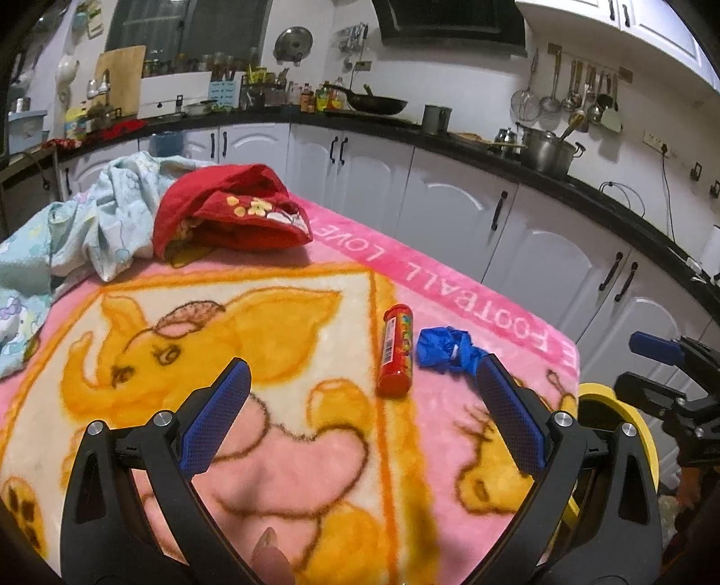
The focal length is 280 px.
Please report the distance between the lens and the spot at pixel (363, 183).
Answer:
1.102 m
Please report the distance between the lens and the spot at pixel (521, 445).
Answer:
0.065 m
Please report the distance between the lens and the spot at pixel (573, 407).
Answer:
0.220 m
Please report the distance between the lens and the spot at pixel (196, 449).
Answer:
0.060 m
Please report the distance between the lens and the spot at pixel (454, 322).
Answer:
0.318 m
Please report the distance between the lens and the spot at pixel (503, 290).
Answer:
0.813 m
